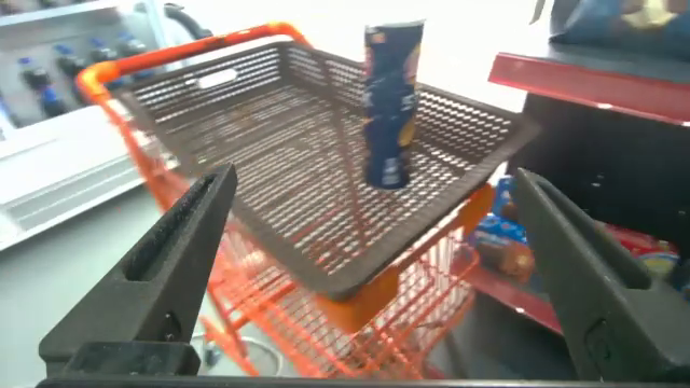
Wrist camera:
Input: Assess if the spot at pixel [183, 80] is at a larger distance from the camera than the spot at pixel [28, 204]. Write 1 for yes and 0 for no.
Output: 0
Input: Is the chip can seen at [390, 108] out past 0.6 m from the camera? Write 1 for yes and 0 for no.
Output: 0
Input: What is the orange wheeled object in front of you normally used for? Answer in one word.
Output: Shopping
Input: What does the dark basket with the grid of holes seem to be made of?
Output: It seems to be made of plastic.
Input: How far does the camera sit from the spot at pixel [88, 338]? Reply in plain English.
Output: From the viewpoint of this photo, the spot at pixel [88, 338] is 0.065 m away.
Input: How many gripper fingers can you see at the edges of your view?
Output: There are two gripper fingers in view.
